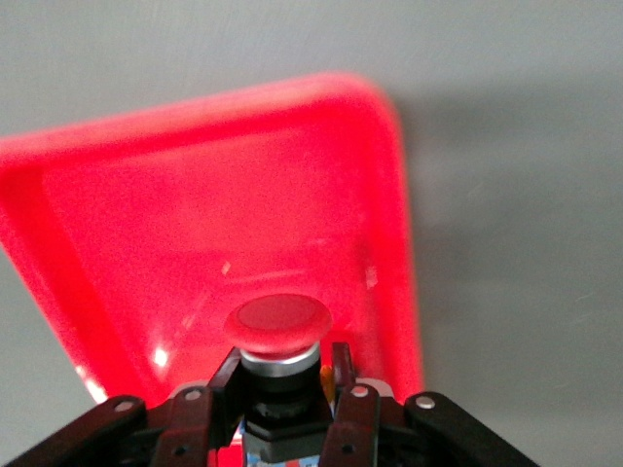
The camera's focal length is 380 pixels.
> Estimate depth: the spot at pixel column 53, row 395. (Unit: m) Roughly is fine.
0.36 metres
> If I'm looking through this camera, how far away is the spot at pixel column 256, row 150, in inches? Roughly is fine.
9 inches
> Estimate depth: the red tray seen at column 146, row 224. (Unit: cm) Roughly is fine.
27 centimetres
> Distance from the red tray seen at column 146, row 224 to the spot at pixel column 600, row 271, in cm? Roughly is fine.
31 centimetres
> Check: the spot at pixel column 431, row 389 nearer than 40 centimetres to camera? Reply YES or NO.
YES
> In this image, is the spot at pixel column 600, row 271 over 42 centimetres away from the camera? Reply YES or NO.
NO
